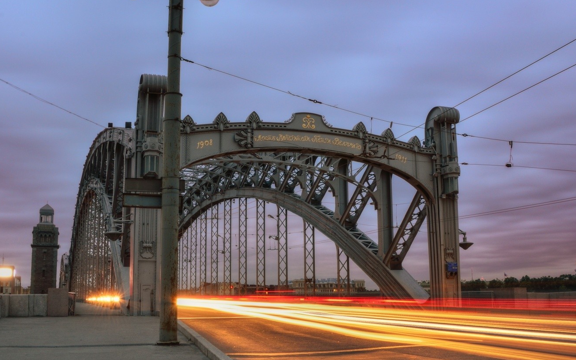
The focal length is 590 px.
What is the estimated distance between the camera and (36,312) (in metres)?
26.7

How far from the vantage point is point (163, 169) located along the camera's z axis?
13188 millimetres

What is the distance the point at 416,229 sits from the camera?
34.1 m

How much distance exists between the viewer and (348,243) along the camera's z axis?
1486 inches

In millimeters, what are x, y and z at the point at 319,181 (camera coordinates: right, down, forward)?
(2196, 115, 40621)

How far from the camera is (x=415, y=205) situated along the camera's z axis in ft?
112

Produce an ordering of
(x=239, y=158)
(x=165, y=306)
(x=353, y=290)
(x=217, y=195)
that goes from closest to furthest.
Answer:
(x=165, y=306), (x=239, y=158), (x=217, y=195), (x=353, y=290)

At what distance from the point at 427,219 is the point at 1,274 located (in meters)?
24.1

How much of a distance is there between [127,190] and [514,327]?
1205 cm

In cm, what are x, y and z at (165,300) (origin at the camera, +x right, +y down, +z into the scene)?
(-266, 262, 1270)

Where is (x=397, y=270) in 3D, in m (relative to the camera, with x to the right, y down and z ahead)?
(6.41, 5.29, 34.17)

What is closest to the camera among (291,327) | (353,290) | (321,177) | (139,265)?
(291,327)

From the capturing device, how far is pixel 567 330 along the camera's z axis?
16.1 metres

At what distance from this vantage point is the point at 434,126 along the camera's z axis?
33502mm

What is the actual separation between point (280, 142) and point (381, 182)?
7.33m

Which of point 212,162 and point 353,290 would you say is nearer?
point 212,162

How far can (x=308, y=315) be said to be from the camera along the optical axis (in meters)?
27.3

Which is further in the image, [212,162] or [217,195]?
[217,195]

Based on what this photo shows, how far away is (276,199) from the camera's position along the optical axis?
46.7m

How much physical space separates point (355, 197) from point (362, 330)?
63.7 ft

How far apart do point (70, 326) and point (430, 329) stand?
11570mm

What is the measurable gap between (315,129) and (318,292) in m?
39.6
